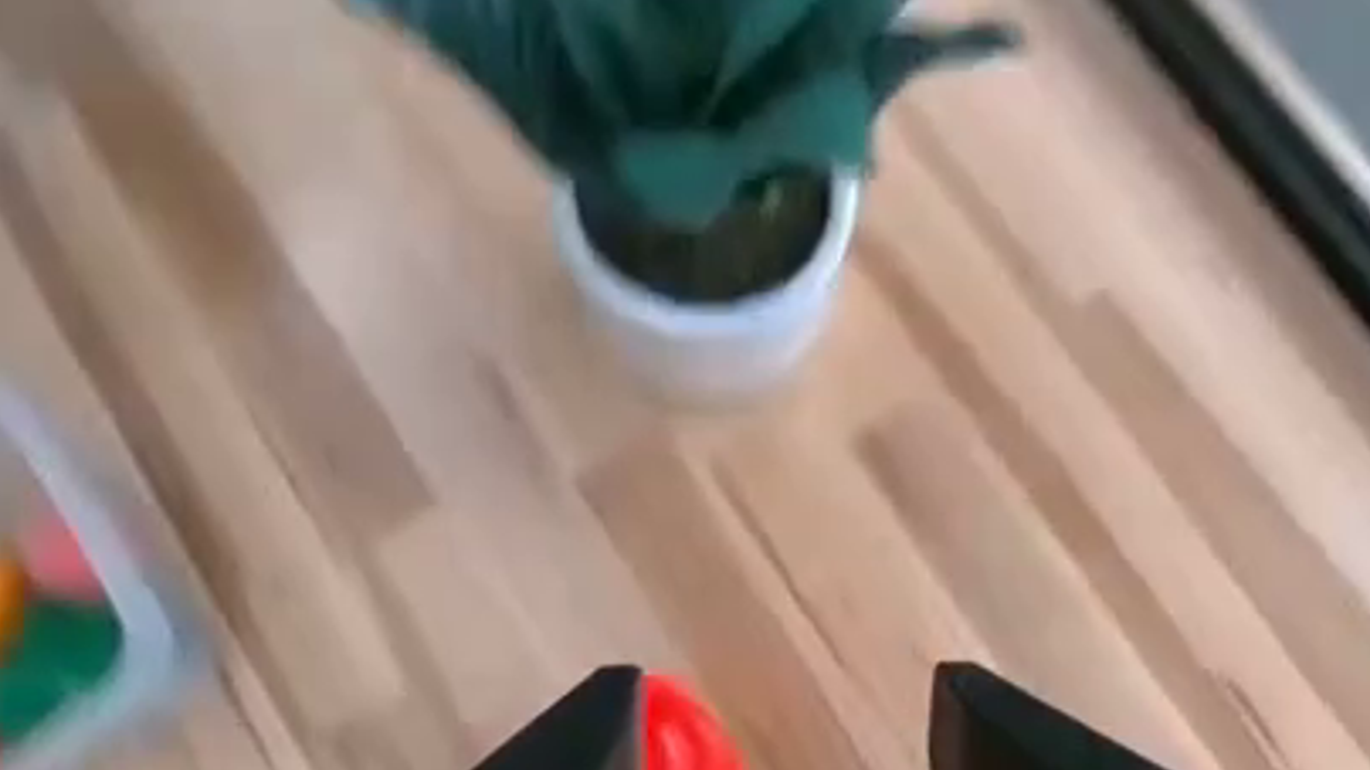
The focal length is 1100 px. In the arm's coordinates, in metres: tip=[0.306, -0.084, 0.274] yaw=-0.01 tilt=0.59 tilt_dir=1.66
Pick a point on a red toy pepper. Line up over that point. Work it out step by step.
Red toy pepper: at (693, 761)
Going straight down, the gripper lands at: (777, 757)
Gap right in the image: about -0.027 m
Gap up in the image: about -0.002 m
Image right, in the arm's axes = (cos(yaw), sin(yaw)) = (cos(-0.01), sin(-0.01)) = (1.000, -0.010)
Image up, in the arm's axes = (-sin(yaw), cos(yaw)) = (0.010, 1.000)
Move = gap right * image right + gap up * image up = -0.027 * (1.000, -0.010) + (-0.002) * (0.010, 1.000) = (-0.027, -0.002) m
New position = tip + move = (0.306, -0.084) + (-0.027, -0.002) = (0.279, -0.086) m
Distance to move = sqrt((-0.027)^2 + (-0.002)^2) = 0.027 m
Already lined up (within 0.02 m)? 0.027 >= 0.02, so no
